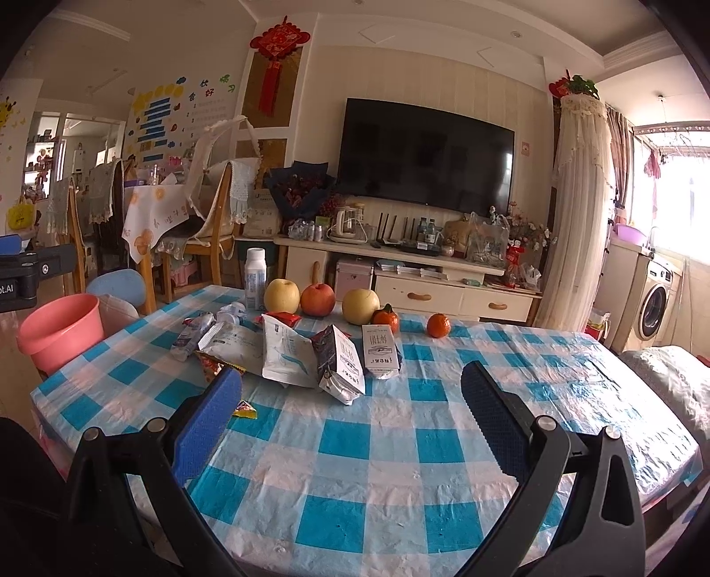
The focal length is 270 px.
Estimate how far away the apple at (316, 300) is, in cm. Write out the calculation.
Physical size ~ 7.6 cm
Edges: (300, 300), (335, 300)
Apparent size = 335 - 300 = 35 px
Depth = focal length * physical size / apparent size = 270 * 7.6 / 35 = 58.6 cm
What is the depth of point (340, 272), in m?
1.588
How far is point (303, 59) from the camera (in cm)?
148.3
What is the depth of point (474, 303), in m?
1.600
